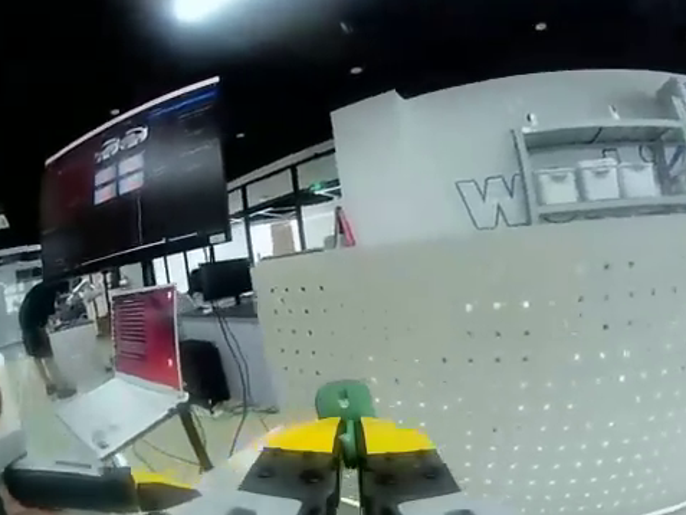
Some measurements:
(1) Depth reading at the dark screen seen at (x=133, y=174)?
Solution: It's roughly 0.51 metres from the lens.
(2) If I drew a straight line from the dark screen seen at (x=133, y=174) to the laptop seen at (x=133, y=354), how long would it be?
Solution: roughly 0.45 metres
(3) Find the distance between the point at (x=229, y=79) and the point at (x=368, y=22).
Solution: 1.34 metres or so.
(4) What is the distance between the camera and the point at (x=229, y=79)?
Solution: Roughly 2.32 metres from the viewpoint.
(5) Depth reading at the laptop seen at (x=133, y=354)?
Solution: Looks like 0.62 metres.
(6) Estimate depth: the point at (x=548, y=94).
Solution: 1.99 metres or so.
